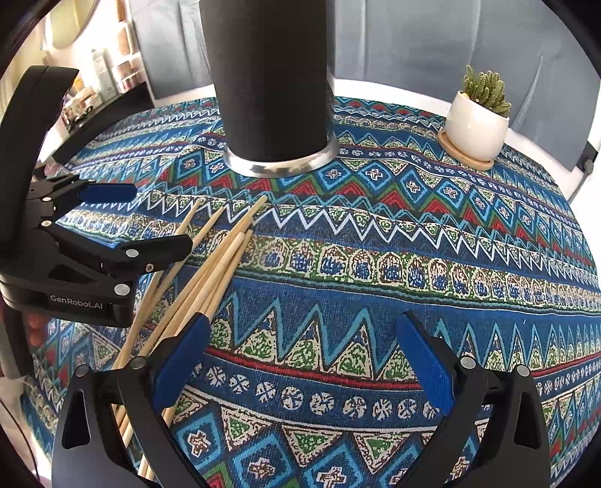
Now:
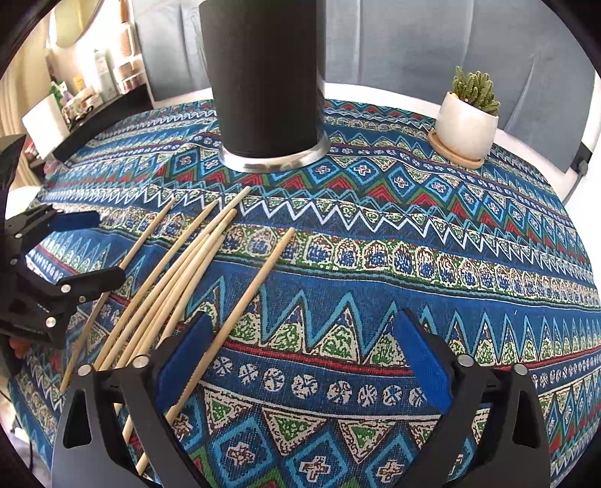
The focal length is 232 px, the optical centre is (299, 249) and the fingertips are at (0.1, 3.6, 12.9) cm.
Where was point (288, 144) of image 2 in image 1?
[298, 147]
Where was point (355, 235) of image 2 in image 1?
[369, 246]
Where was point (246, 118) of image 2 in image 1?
[252, 121]
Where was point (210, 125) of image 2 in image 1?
[213, 125]
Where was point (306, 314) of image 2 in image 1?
[322, 330]
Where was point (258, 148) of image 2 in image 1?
[265, 151]
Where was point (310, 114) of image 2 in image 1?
[320, 114]
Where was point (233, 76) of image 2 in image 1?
[239, 73]
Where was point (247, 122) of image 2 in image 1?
[253, 125]
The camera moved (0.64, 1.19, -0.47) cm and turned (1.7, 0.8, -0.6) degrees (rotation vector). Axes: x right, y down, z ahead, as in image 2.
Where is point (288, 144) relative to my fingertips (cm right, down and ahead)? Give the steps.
In image 1: (298, 147)
Lens distortion: too large to triangulate
Depth by eye ≈ 18.6 cm
Right of the camera ≈ -1.0 cm
Down from the camera ≈ -9.2 cm
Offset = (right, down, depth) - fingertips = (-1.0, -9.2, 18.6) - (0.1, 3.6, 12.9) = (-1.1, -12.8, 5.7) cm
Between the fingers? no
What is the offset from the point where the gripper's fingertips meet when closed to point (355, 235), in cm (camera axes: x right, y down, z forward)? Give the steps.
In image 1: (369, 246)
Lens distortion: small
Corrected for the turn = (369, 246) rotated by (-1.7, -0.8, 0.6) degrees = (365, 254)
Shift in y = 254 - 235 = 19 px
Pixels from centre = 254 - 249 = 5 px
Depth = (focal length × move down - pixels from centre × move ahead) / shift = (232 × 1.19 - 5 × (-0.47)) / 19 = (276.08 - (-2.35)) / 19 = 278.43 / 19 = 14.7 cm
Right of the camera = (x - centre x) × depth / focal length = (355 - 299) × 14.7 / 232 = 3.5 cm
Down from the camera = (y - centre y) × depth / focal length = (235 - 249) × 14.7 / 232 = -0.9 cm
Offset = (right, down, depth) - fingertips = (3.5, -0.9, 14.7) - (0.1, 3.6, 12.9) = (3.4, -4.5, 1.8) cm
Between the fingers? no
